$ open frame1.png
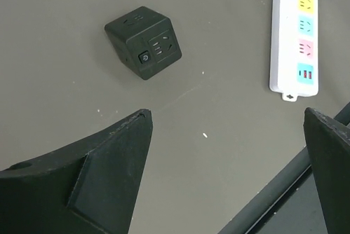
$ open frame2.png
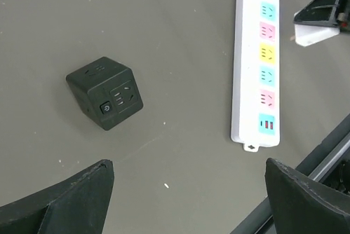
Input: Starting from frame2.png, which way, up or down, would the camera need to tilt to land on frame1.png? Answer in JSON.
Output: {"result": "down"}
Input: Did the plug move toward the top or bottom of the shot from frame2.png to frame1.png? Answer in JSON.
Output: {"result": "top"}
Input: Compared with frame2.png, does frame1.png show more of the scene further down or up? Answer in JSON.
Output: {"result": "down"}
